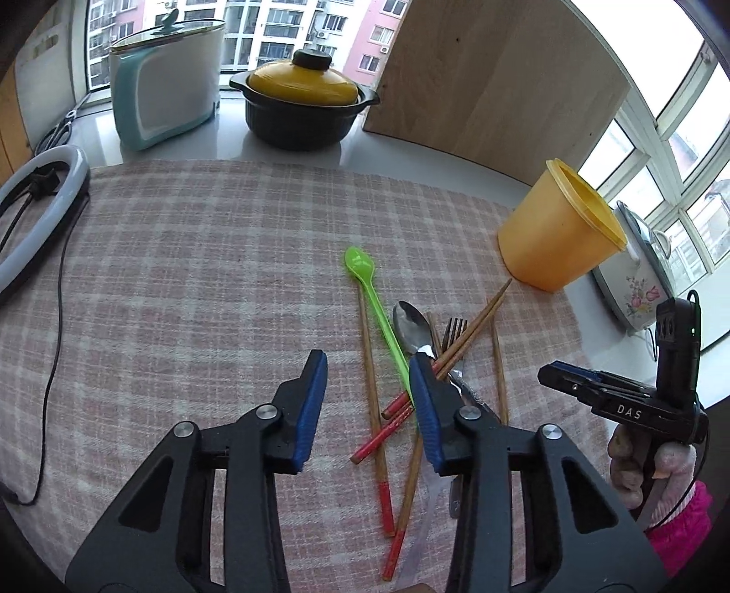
[request] Estimate the camera's range to the spot at pixel x=207, y=74. Roughly is fine.
[reply] ~239 millimeters
[request] Estimate the camera's range to the spot at pixel x=305, y=174. Roughly is fine.
[reply] ~301 millimeters
[request] Estimate the camera's range to the spot at pixel x=298, y=209. Roughly is fine.
[reply] ~271 millimeters
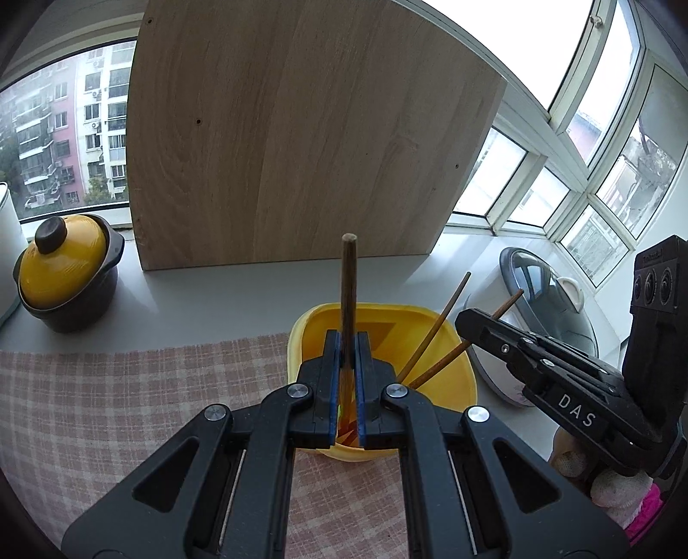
[request] Estimate the camera's range to the spot at pixel x=478, y=349. Roughly is fine.
[reply] ~360 millimeters
[request] Estimate the camera's range to the spot at pixel x=546, y=306. Roughly is fine.
[reply] ~330 millimeters
[request] Estimate the camera's range to the spot at pixel x=334, y=489. Roughly is fine.
[reply] ~209 millimeters
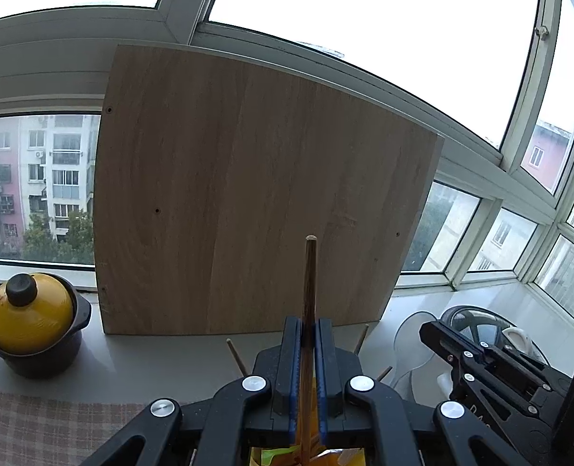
[request] Estimate the camera's range to the spot at pixel x=340, y=442. Roughly is fine.
[reply] ~62 millimeters
[request] Estimate the camera's range to the spot at pixel x=330, y=130. Roughly is fine.
[reply] ~398 millimeters
[request] Estimate the camera's range to the spot at pixel x=186, y=326. Roughly is fine.
[reply] ~433 millimeters
